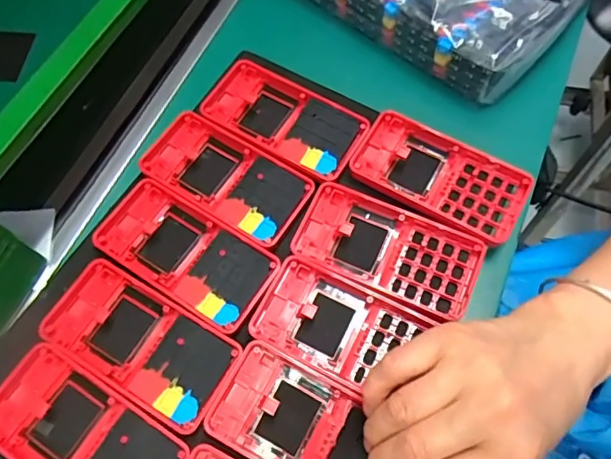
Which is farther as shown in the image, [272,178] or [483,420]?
[272,178]

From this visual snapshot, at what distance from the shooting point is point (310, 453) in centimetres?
30.2

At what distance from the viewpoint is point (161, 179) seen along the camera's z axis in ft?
1.232

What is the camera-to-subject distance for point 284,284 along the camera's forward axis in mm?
344

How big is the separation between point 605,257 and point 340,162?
18.3cm

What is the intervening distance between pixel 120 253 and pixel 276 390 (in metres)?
0.142

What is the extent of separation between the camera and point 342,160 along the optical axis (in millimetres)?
378

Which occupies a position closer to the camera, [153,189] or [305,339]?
[305,339]

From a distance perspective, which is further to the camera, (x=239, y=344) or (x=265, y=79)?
(x=265, y=79)

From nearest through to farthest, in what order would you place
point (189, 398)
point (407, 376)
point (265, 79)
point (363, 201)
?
point (407, 376) < point (189, 398) < point (363, 201) < point (265, 79)

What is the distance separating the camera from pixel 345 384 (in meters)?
0.312

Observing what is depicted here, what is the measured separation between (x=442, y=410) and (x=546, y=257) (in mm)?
274

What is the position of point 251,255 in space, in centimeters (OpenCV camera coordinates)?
(-3.7, 1.8, 35.2)

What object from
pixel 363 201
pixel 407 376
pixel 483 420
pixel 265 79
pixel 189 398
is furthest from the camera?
pixel 265 79

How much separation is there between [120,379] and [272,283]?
4.47 inches

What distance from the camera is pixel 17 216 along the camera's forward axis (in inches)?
15.10

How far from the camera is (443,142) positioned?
386mm

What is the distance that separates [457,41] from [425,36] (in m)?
0.026

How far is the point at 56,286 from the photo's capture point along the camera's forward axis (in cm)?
35.6

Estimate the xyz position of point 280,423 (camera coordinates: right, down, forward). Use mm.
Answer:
(-16, 119, 313)

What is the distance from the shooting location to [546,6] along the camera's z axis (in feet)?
1.300

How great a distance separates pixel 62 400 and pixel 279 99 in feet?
0.882

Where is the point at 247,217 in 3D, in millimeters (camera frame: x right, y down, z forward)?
(-41, -8, 364)
